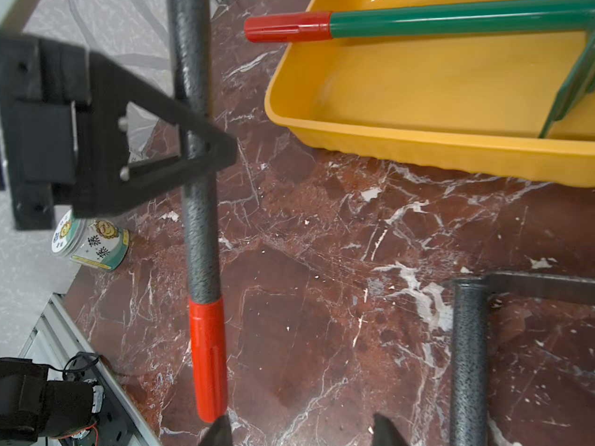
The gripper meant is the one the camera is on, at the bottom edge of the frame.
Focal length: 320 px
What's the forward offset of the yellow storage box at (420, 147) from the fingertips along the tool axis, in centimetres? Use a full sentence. Measured along the approach axis, the fingertips are short of the yellow storage box at (420, 147) by 20.7 cm.
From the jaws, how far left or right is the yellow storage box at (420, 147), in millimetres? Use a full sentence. The lateral offset of the yellow storage box at (420, 147) from the gripper fingertips is 98 mm to the right.
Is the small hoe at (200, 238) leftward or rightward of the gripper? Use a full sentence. In this image, the small hoe at (200, 238) sits on the gripper's left.
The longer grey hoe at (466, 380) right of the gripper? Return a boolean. true
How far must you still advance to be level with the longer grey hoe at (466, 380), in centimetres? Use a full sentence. Looking down the gripper's axis, the fingertips are behind the longer grey hoe at (466, 380) by 9.4 cm.
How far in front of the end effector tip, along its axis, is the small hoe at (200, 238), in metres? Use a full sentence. Measured along the approach axis, the fingertips are short of the small hoe at (200, 238) by 0.122 m.
